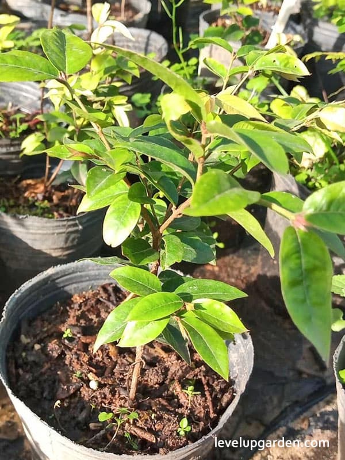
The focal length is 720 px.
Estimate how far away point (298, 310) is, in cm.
36.9
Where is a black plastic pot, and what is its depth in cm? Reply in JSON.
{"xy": [145, 48], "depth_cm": 112.3}
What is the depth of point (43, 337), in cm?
62.8
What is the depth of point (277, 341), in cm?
81.1
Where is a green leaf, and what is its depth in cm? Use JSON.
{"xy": [307, 285], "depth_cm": 37.4}
